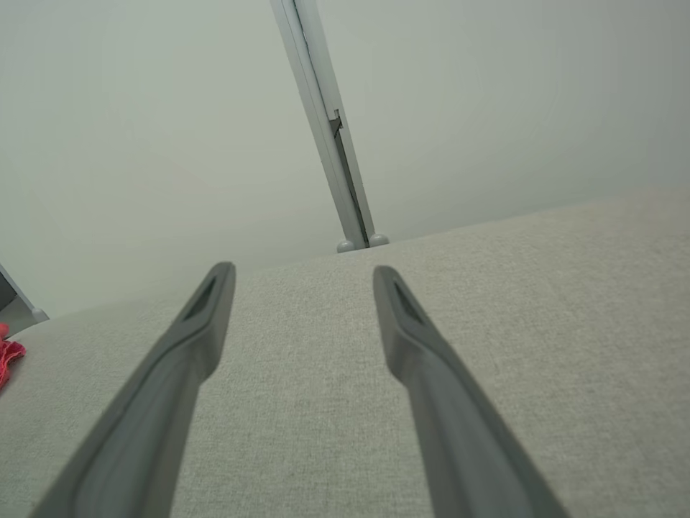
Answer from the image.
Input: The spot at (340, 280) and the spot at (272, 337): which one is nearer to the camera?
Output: the spot at (272, 337)
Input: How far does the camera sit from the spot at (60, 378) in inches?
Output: around 13.9in
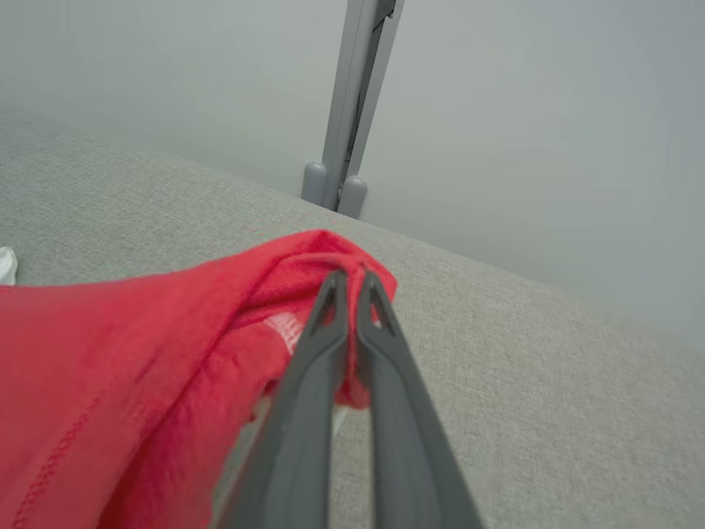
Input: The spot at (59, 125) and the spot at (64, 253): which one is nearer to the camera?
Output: the spot at (64, 253)
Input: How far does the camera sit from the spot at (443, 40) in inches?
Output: around 16.5in
